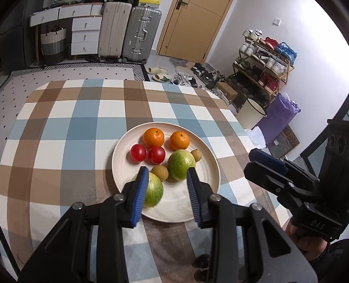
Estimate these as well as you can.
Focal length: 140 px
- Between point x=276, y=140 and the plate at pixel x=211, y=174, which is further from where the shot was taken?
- Point x=276, y=140.
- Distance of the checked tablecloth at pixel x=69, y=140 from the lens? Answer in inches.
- Roughly 8.5 in from the viewpoint.
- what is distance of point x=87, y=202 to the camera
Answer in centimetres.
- Estimated at 16.9 cm.
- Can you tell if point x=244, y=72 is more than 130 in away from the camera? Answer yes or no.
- No.
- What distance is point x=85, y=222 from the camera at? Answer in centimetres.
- It's roughly 5.5 cm from the lens.
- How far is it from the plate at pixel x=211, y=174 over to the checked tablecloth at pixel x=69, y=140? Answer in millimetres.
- Just about 290 mm.
